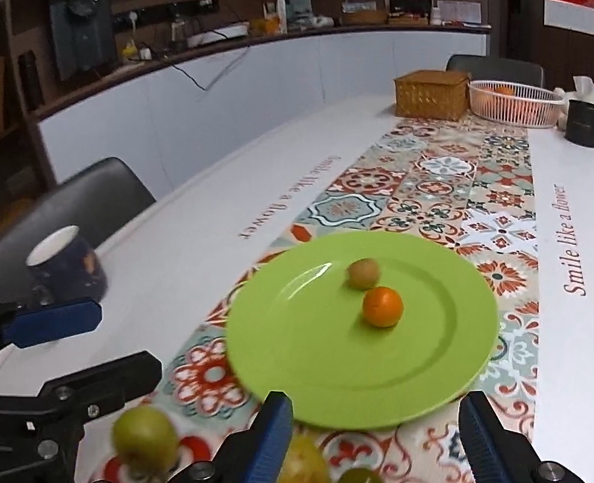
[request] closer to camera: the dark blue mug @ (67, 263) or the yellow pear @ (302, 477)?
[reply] The yellow pear
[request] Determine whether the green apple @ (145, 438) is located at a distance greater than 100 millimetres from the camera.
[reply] Yes
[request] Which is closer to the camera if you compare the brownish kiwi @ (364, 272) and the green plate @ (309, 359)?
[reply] The green plate
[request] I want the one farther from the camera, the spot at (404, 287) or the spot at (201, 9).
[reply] The spot at (201, 9)
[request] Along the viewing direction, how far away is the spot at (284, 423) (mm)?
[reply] Approx. 108 millimetres
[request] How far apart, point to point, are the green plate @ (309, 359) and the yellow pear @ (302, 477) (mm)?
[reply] Approx. 113 millimetres
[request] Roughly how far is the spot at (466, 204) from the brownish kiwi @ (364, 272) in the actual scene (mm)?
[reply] Approx. 210 millimetres
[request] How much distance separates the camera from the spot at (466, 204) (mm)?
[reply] Approx. 438 millimetres
